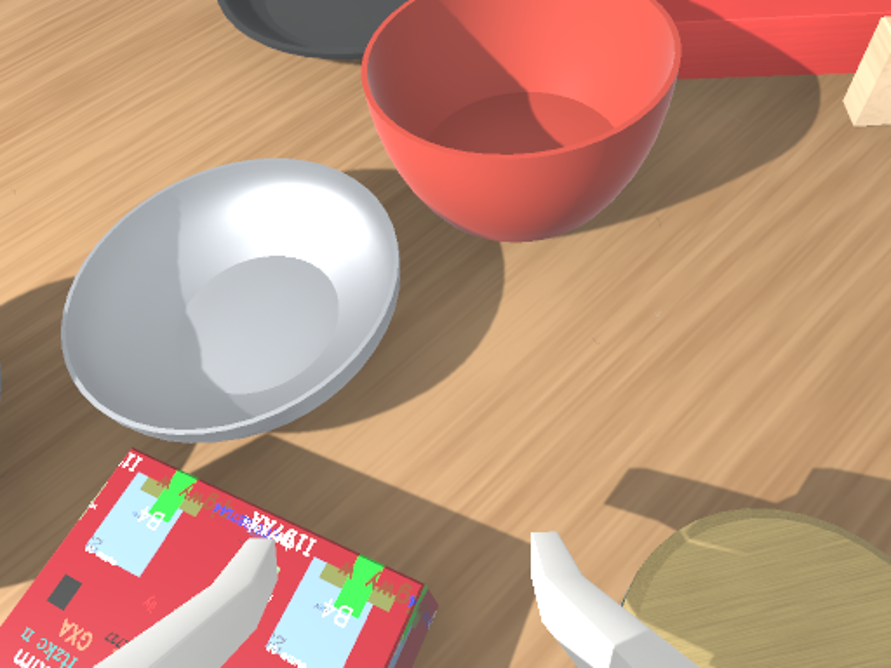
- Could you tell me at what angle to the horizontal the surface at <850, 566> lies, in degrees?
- 0 deg
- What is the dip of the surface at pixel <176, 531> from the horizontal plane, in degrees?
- 0 deg
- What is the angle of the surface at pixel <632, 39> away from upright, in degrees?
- 7 deg
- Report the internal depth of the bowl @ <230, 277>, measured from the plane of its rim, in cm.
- 2.9 cm
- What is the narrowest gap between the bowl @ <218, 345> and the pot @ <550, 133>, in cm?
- 1.5 cm
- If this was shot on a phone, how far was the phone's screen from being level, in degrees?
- 34 deg
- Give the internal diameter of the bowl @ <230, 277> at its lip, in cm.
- 12.7 cm
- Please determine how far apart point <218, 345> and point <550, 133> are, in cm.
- 18.1 cm
